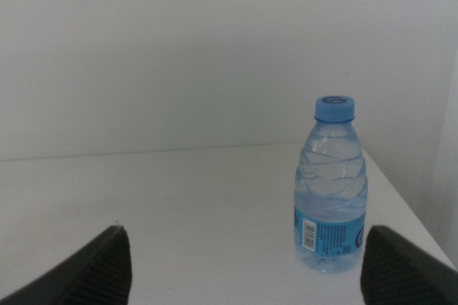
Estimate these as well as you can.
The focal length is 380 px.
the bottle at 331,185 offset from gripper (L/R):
8.4 cm to the right
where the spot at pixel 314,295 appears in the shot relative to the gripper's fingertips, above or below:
below
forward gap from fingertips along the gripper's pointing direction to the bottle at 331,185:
20.4 cm
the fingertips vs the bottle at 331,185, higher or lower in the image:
lower
